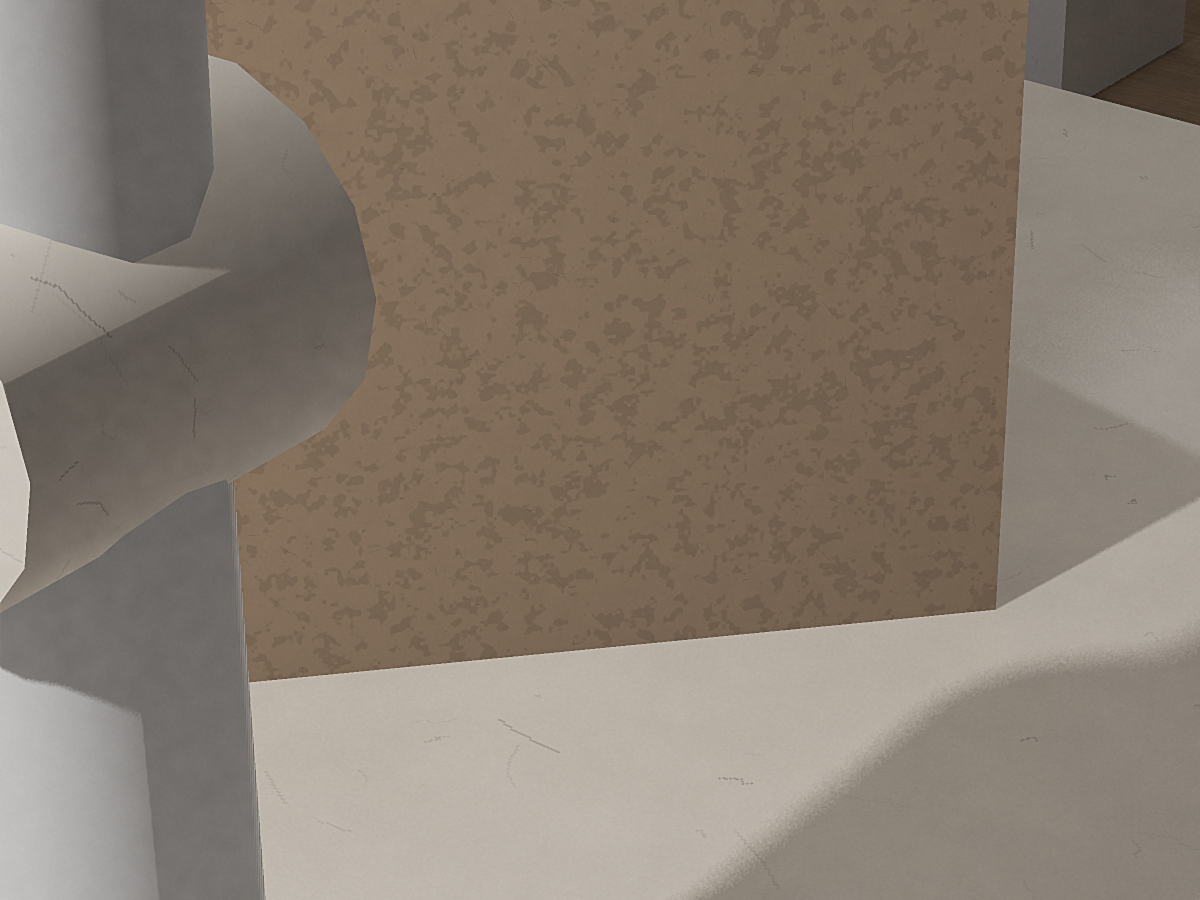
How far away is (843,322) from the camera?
741 millimetres

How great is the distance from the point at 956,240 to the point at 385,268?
130 millimetres

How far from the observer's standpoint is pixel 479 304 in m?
0.724

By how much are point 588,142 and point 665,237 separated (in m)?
0.030

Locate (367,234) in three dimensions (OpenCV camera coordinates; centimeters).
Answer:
(-5.1, -4.7, 71.1)

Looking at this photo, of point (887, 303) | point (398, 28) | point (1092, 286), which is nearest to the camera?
point (398, 28)

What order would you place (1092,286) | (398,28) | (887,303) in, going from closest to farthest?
(398,28), (887,303), (1092,286)

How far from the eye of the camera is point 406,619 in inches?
29.89

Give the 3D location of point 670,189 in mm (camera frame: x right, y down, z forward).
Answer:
(16, -58, 718)

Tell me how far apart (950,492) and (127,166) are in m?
0.351

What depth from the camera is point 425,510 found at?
74.6 centimetres

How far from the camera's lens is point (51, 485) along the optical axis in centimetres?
44.9

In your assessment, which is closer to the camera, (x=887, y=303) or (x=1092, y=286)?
(x=887, y=303)

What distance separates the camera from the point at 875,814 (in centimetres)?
71.0

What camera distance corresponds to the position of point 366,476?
2.426 ft

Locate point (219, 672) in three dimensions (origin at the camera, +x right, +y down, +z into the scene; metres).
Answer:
(-0.059, 0.035, 0.505)

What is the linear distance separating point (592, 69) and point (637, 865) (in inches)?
6.77

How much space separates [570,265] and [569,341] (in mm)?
19

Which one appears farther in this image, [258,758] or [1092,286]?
[1092,286]

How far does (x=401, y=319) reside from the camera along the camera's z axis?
72.2cm

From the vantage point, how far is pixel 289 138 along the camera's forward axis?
0.486m

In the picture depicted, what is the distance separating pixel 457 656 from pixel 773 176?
13.9 centimetres
